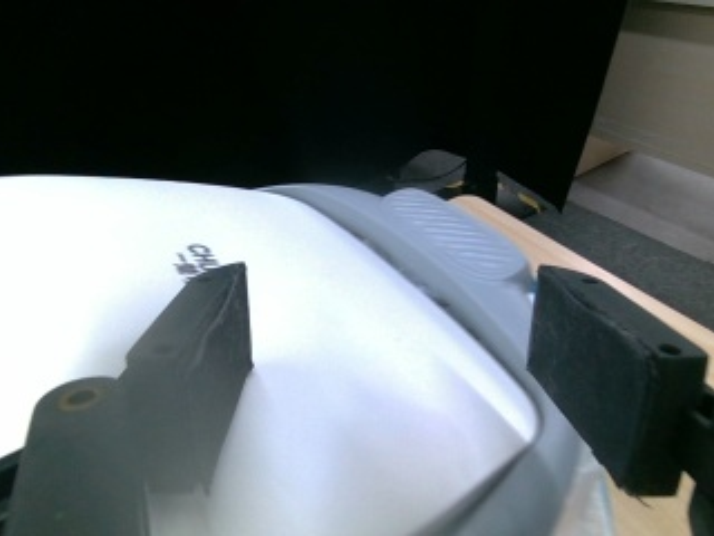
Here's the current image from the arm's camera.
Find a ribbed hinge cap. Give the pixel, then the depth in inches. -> (449, 228), 7 inches
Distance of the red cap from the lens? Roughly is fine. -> I can't spot any red cap.
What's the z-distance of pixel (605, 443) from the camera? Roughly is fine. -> The depth is 3 inches.
